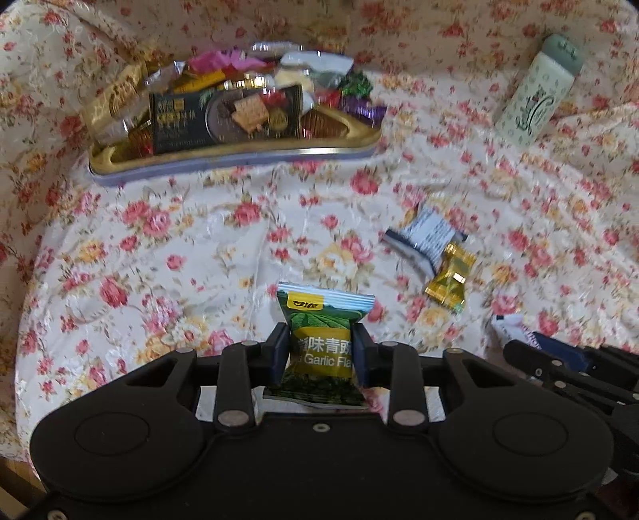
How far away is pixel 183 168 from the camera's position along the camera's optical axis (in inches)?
9.39

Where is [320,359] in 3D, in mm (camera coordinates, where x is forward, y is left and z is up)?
(139, 1, -48)

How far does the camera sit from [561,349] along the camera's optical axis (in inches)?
6.24

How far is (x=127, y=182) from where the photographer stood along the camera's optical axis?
23.7 cm

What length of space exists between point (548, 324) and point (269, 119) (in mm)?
320

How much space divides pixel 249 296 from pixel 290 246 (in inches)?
2.03

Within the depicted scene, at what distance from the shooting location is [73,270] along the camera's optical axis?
0.20 m

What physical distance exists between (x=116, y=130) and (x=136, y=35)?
0.17m

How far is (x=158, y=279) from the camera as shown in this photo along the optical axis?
0.675ft

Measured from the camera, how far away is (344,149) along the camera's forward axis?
25.1 centimetres

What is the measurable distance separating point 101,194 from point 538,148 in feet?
1.93

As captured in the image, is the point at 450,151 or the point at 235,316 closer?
the point at 235,316

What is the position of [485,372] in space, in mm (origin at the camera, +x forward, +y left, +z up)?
(80, -52, -36)

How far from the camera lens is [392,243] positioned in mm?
234

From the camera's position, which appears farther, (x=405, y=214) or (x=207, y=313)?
(x=405, y=214)

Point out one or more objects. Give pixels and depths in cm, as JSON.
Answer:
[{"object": "snack tray", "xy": [236, 160], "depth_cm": 24.2}, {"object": "pale floral cloth", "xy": [200, 248], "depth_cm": 22.3}, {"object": "bottle", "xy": [535, 96], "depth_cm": 27.9}]

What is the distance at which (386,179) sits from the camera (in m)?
0.27

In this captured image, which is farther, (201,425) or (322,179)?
(322,179)
